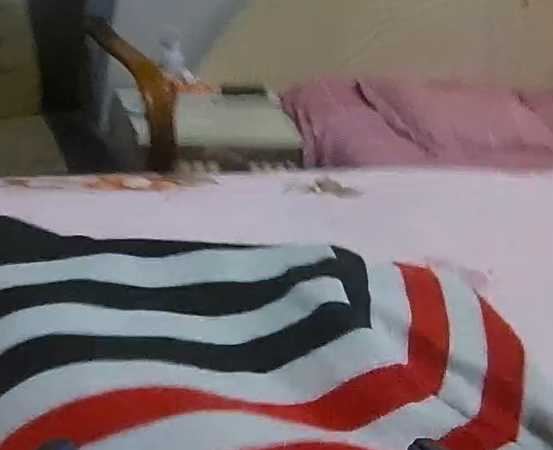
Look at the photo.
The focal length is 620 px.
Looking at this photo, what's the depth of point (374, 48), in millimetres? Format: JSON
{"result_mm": 1734}
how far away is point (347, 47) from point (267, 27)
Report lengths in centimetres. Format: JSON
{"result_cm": 24.5}
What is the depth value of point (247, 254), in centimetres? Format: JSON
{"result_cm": 28.8}
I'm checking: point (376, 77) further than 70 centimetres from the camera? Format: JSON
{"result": true}
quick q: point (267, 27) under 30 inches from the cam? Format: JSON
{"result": false}
